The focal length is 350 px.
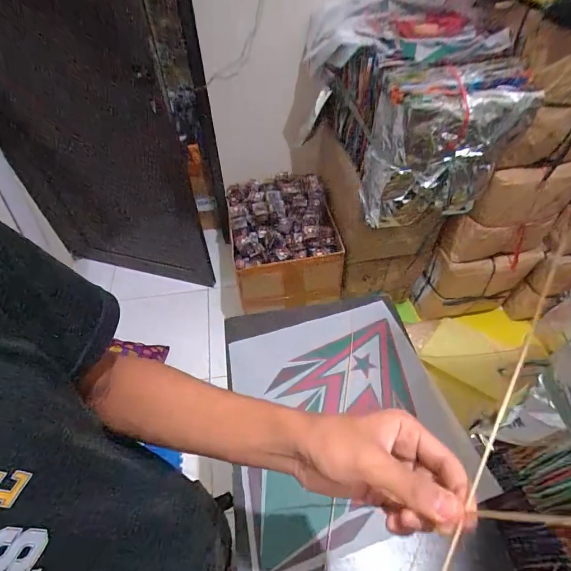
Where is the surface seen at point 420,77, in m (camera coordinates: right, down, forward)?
(0.355, -0.546, 0.927)

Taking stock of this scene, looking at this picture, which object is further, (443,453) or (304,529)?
(304,529)

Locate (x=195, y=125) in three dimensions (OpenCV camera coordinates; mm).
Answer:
(-417, -745, 1640)

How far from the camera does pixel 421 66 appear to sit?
0.926m

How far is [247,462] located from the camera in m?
0.316

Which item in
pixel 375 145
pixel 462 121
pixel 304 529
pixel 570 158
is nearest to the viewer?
pixel 304 529

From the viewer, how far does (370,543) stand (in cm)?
53.2

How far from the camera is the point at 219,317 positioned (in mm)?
1919

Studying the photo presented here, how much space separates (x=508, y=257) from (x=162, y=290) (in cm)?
165.9

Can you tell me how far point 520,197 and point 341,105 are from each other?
68.2cm

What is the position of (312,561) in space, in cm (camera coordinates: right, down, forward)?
(4.1, 41.2, 52.7)

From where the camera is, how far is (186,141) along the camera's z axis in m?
1.747

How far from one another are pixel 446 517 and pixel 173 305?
1.861m

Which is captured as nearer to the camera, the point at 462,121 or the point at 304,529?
the point at 304,529

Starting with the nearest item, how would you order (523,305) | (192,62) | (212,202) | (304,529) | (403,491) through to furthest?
(403,491)
(304,529)
(192,62)
(523,305)
(212,202)

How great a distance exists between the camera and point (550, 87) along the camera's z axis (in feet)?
3.046

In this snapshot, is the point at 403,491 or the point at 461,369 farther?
the point at 461,369

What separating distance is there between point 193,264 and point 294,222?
2.392ft

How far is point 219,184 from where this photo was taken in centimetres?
187.1

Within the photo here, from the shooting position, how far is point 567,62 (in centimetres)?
88.5

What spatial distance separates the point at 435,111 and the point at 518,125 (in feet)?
0.752

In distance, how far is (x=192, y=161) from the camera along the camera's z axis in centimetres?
183.4

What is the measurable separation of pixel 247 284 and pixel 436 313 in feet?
2.993
